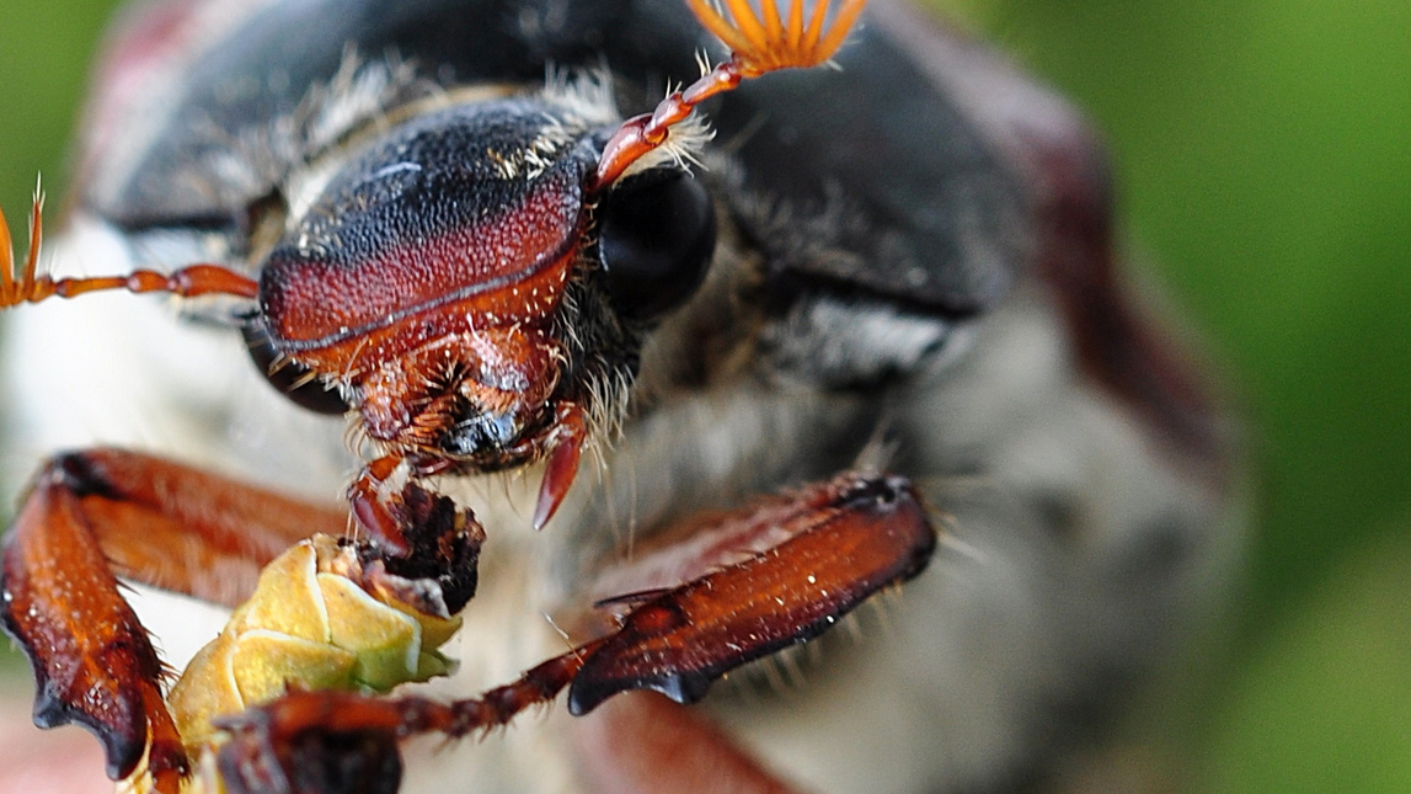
What's the distance from my viewpoint to the hairy beetle body at (695, 401)?
A. 9.3 centimetres
B. 3.2 centimetres
C. 1.8 centimetres
D. 5.4 centimetres
B
